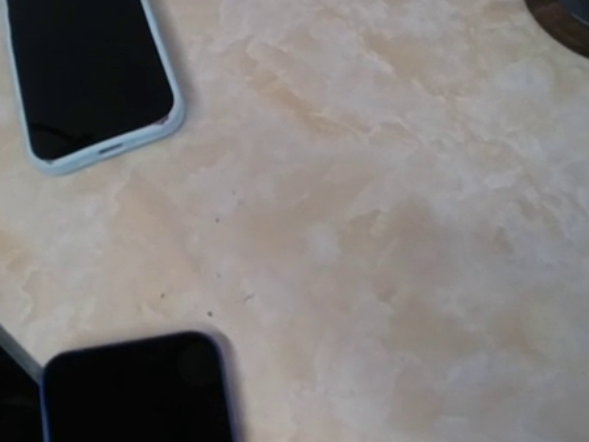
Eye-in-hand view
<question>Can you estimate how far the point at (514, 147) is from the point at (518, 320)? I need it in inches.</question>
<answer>3.0 in</answer>
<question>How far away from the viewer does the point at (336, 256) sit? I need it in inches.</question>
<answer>10.7 in</answer>
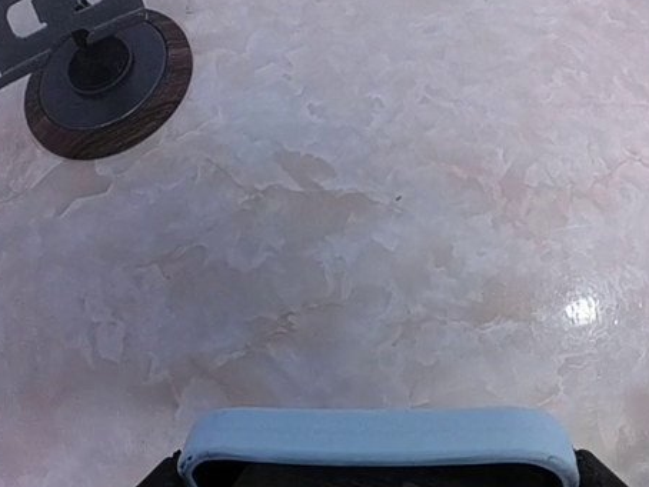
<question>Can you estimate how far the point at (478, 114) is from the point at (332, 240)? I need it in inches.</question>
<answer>3.9 in</answer>
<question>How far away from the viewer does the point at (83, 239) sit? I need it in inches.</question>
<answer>8.3 in</answer>
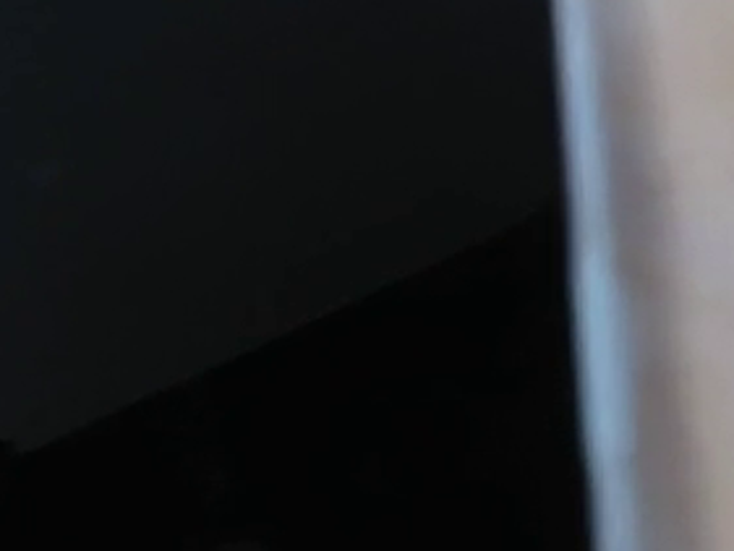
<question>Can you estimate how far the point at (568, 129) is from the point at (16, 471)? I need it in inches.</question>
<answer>2.4 in</answer>
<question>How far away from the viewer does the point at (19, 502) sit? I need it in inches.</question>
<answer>4.6 in</answer>
